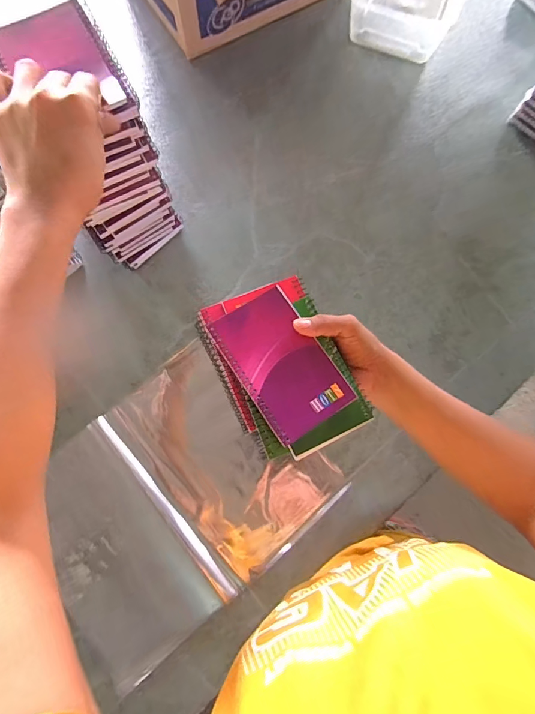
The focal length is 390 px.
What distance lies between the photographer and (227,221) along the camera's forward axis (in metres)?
0.538

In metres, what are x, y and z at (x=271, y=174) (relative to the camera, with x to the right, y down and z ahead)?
(0.006, -0.257, 0.554)

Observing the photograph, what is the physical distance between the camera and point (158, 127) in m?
0.587

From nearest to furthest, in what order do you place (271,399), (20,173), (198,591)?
(20,173) → (271,399) → (198,591)

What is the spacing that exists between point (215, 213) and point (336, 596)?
1.537 ft

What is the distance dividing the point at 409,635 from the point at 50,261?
1.076 feet

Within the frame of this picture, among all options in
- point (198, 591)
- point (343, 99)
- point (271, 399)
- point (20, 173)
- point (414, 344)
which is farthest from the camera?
point (343, 99)

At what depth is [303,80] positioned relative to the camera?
1.944 feet

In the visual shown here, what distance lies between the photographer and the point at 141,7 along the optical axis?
0.652 metres

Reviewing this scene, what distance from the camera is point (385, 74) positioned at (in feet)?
2.003

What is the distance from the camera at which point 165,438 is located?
0.491m

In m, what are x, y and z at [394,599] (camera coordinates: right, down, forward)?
(0.085, 0.161, 0.262)

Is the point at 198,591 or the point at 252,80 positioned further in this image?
the point at 252,80

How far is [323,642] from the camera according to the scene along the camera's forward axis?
0.254 metres

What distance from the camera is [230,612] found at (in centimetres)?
44.6

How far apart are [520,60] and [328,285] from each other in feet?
1.611

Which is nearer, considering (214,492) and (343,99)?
(214,492)

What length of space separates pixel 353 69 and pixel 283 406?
564mm

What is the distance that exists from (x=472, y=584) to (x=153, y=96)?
0.719m

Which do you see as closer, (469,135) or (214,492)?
(214,492)

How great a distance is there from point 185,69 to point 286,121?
0.186m

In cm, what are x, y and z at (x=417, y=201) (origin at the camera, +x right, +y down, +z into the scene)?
(21.3, -21.9, 55.7)

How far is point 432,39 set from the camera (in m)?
0.598
